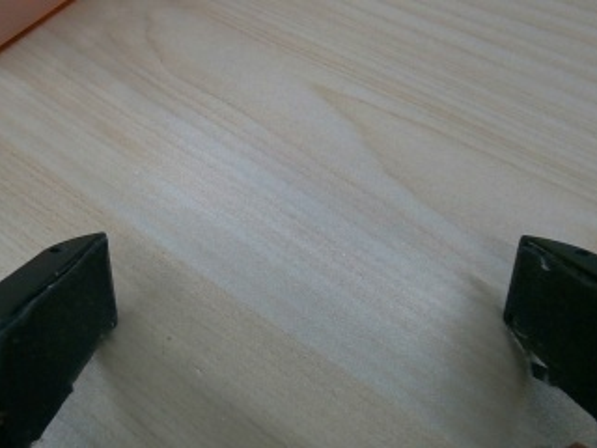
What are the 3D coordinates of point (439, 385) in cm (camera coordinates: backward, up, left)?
(-10.0, -3.9, -3.4)

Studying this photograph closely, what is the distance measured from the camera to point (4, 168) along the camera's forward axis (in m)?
0.121

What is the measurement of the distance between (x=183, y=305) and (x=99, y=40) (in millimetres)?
108

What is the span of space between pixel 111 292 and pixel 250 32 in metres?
0.110

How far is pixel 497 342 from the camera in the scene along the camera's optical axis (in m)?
0.105

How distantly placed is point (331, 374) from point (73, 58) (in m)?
0.138

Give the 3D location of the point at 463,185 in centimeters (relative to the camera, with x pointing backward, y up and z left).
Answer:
(-12.5, 1.1, -4.9)

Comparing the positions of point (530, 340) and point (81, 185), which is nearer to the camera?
point (530, 340)

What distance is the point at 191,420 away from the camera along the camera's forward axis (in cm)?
9.4

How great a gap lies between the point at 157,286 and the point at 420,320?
70 mm

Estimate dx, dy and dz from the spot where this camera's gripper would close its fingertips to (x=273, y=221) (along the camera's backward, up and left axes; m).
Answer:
(-0.004, 0.007, 0.009)

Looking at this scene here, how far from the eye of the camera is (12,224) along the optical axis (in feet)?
0.370

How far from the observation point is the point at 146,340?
10.1 cm

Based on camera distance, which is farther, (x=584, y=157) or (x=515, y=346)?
(x=584, y=157)

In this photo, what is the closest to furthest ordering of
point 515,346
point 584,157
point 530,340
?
point 530,340 → point 515,346 → point 584,157

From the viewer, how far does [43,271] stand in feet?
0.217

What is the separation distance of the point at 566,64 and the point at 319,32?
3.44 inches

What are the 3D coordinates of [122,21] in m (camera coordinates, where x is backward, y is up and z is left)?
(-0.151, 0.078, 0.068)

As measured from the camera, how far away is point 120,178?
12.1 centimetres

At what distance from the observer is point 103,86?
136mm

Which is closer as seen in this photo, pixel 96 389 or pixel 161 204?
pixel 96 389

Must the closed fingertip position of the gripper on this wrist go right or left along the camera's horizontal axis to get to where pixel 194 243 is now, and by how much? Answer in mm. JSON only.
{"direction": "left", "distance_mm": 31}

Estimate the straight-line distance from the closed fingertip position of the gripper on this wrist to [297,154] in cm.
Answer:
3.2

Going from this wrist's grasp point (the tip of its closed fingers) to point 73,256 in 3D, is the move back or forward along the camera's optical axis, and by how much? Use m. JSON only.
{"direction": "back", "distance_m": 0.041}

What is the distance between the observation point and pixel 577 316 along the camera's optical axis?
73mm

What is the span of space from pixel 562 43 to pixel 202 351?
0.162 meters

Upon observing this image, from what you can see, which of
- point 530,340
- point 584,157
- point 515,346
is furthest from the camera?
point 584,157
